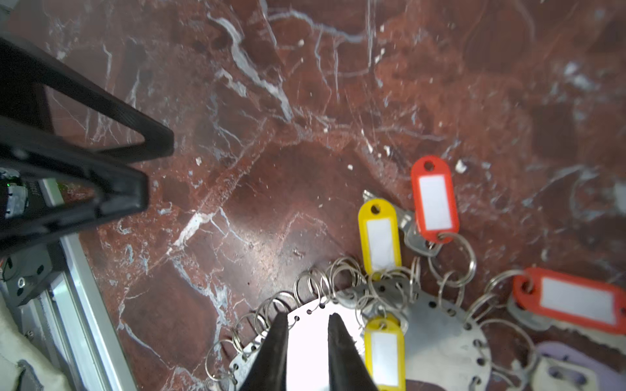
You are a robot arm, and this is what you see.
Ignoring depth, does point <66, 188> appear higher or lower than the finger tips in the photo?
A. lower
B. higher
B. higher
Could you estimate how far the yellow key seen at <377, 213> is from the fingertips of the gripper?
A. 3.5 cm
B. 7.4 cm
B. 7.4 cm
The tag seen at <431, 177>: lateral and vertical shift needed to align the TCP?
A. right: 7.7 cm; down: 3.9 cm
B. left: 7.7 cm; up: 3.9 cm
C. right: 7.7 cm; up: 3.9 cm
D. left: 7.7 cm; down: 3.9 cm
C. right: 7.7 cm; up: 3.9 cm
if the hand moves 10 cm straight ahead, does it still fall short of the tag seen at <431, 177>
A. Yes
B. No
B. No
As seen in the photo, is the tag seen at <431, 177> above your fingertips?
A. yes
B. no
A. yes
